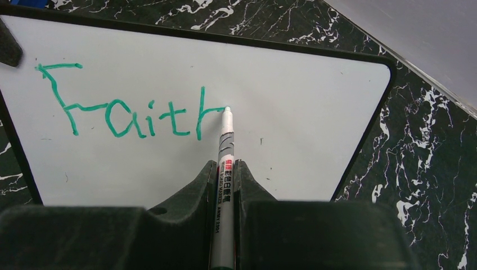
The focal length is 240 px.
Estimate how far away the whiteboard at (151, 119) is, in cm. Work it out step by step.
True span: about 28.7 cm
Edges: (7, 108), (362, 136)
Span in pixels = sqrt((362 - 7)^2 + (136 - 108)^2) = 356 px
Distance = focal length * true span / span in pixels = 240 * 28.7 / 356 = 19.3 cm
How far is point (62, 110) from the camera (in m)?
0.171
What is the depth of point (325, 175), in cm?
25.6
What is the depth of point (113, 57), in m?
0.159
